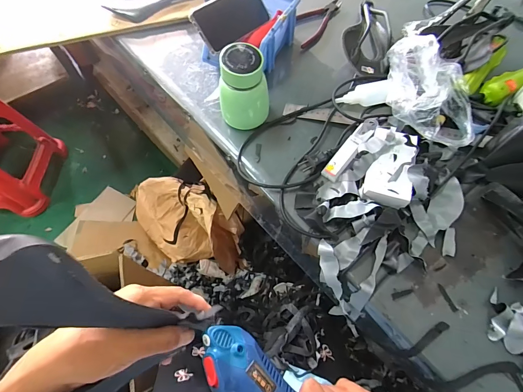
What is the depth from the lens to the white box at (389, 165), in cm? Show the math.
Edges: (401, 132), (382, 205)
Actual size parallel to the image plane ≈ 11.3 cm
Apparent size = √((401 - 382)² + (205 - 132)²) = 75 px
Focal length ≈ 300 px
Depth = focal length · actual size / apparent size = 300 · 11.3 / 75 = 45.2 cm
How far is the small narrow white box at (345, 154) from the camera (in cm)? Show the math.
Edges: (372, 120), (326, 178)
Actual size parallel to the image plane ≈ 11.7 cm
Apparent size = √((372 - 326)² + (178 - 120)²) = 74 px
Depth = focal length · actual size / apparent size = 300 · 11.7 / 74 = 47.4 cm
